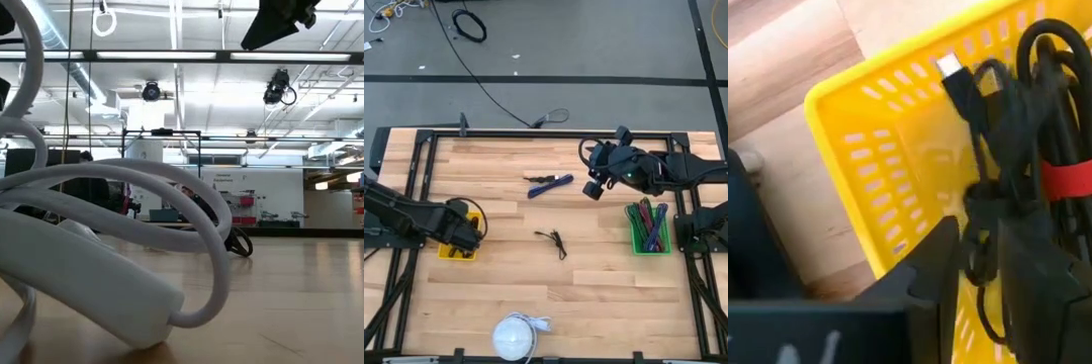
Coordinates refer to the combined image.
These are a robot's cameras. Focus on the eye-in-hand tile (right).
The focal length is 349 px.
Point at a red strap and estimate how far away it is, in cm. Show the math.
Pixel: (1075, 176)
Opposite edges: (1076, 163), (1081, 196)
Apparent span = √((1081 - 1076)² + (196 - 163)²) = 33 px
Physical span ≈ 1.2 cm
Depth = focal length · physical span / apparent span = 349 · 1.2 / 33 = 12.7 cm
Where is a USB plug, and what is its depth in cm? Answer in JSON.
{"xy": [954, 70], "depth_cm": 12.9}
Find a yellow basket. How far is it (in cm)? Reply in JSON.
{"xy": [893, 160], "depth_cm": 16.5}
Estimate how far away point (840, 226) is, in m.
0.193
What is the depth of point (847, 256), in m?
0.195
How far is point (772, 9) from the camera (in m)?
0.181
